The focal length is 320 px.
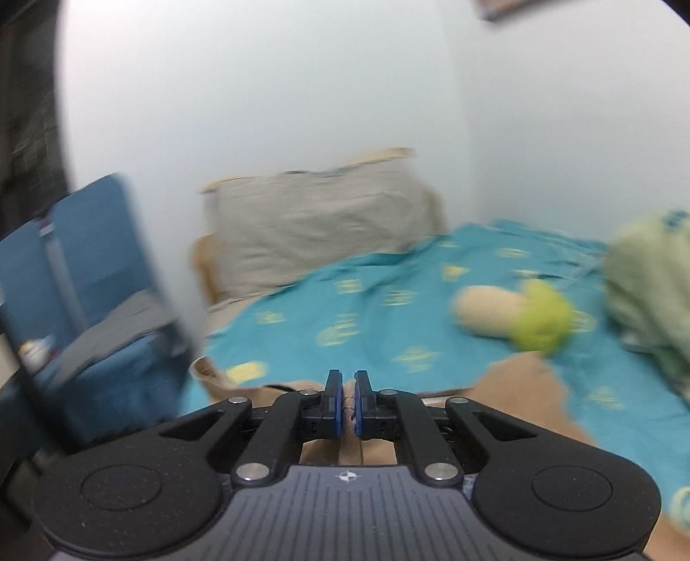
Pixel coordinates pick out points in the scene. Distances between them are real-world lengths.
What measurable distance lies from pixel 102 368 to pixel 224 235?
51.7 centimetres

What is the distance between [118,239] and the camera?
36.40 inches

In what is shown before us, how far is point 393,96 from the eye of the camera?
3.366 ft

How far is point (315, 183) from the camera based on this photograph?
37.38 inches

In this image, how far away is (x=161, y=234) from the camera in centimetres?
99.1

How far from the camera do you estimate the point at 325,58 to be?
92.4cm

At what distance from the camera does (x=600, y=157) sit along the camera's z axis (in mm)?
616

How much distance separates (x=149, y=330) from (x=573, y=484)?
939 mm

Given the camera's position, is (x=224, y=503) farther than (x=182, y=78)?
No

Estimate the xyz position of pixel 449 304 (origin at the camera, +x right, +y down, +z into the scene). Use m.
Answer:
(0.190, 0.017, 0.586)

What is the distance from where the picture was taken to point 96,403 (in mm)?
661

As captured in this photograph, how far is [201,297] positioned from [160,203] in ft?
1.229

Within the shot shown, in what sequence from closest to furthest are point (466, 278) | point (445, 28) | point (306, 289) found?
point (466, 278)
point (306, 289)
point (445, 28)

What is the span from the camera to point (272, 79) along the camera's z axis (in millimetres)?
908

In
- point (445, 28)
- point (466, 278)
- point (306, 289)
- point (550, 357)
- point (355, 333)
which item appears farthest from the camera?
point (445, 28)

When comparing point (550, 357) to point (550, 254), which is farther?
point (550, 254)

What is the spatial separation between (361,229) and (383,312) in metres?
0.380

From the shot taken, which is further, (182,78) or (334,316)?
(182,78)

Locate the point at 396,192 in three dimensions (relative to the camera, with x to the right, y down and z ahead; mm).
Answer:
(148, -321, 955)

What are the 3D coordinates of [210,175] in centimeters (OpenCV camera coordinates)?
(-47.0, -41.0, 96.8)

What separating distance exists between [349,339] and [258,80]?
0.949m

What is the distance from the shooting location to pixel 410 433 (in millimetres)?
75

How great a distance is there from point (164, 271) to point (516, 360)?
113.2 cm
